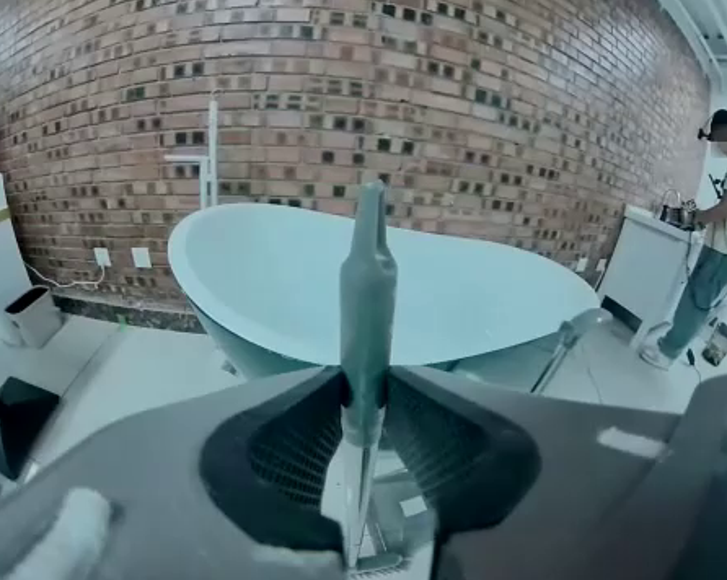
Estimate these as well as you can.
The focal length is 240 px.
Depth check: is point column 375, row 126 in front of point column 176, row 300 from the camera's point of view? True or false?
true

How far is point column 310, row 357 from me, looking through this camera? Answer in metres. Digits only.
0.277

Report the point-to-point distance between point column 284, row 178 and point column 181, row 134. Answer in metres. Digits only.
0.411

